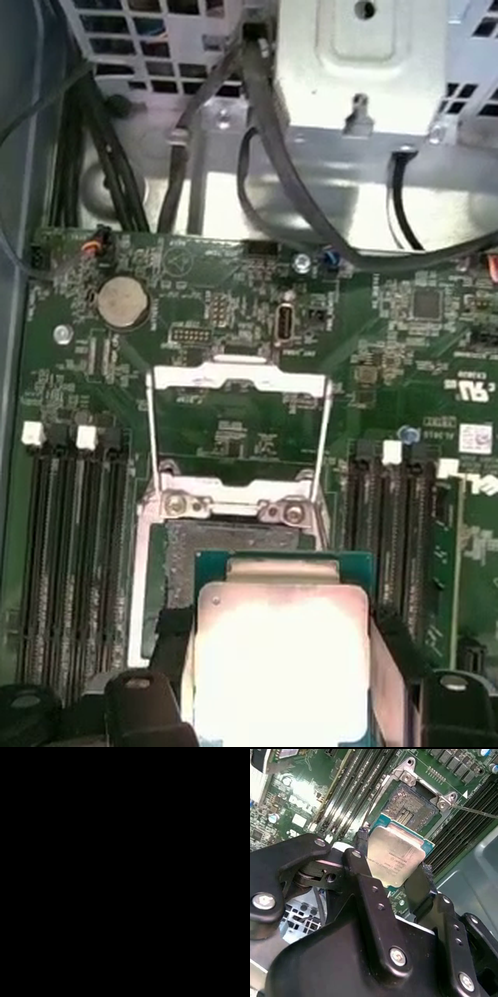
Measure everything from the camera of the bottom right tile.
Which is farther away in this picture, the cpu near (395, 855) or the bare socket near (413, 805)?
The bare socket.
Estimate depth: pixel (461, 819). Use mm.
222 millimeters.
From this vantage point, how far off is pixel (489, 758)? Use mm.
189 millimeters.
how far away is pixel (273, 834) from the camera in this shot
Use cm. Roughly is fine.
24 centimeters.
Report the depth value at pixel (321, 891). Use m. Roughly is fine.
0.27 meters.
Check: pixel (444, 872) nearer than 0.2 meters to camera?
No.
